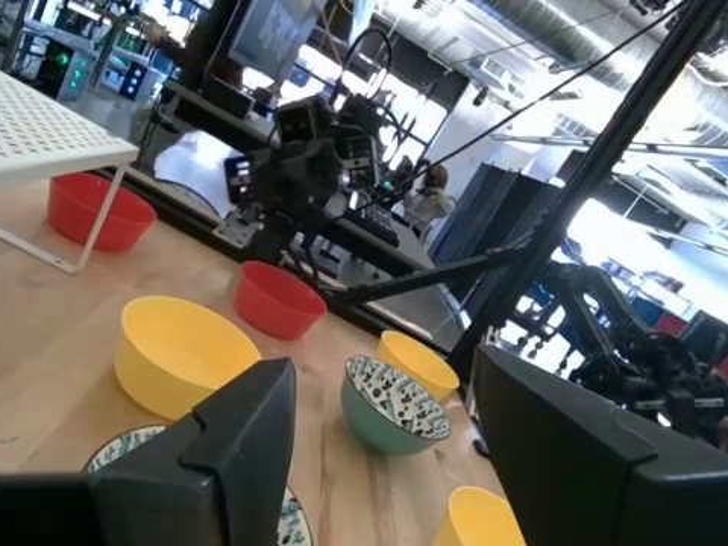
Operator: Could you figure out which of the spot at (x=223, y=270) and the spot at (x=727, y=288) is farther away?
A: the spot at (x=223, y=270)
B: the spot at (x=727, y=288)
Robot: B
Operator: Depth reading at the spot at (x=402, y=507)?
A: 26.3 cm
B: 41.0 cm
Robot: B
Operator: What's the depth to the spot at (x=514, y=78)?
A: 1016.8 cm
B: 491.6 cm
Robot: B
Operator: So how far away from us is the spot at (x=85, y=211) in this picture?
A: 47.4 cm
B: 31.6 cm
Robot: A
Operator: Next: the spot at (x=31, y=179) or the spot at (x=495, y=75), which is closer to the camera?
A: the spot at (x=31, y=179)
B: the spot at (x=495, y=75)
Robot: A
